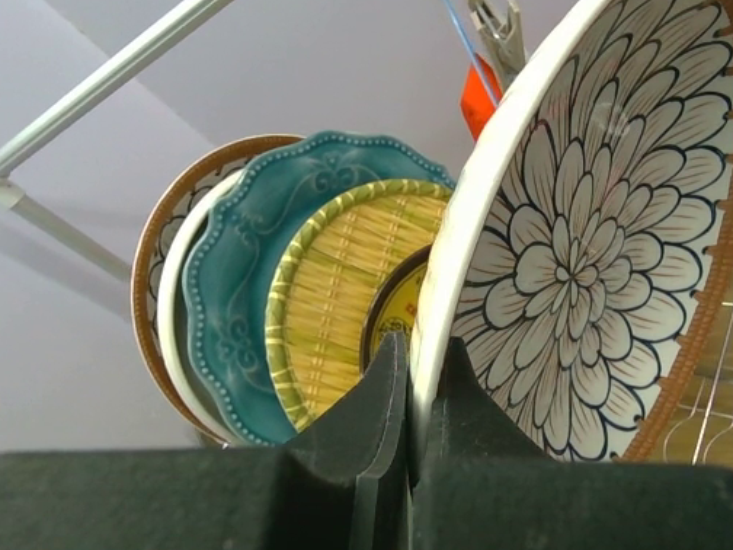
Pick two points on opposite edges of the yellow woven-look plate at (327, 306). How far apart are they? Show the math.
Actual size: about 13.5 cm
Opposite edges: (279, 394), (393, 181)
Apparent size = sqrt((393 - 279)^2 + (394 - 181)^2) = 242 px
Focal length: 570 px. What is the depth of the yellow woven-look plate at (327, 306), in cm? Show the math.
Depth = focal length * actual size / apparent size = 570 * 13.5 / 242 = 31.8 cm
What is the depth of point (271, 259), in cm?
32.0
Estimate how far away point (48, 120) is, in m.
0.479
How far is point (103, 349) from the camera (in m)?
0.672
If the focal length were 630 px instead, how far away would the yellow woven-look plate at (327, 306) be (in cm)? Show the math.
Depth = focal length * actual size / apparent size = 630 * 13.5 / 242 = 35.1 cm
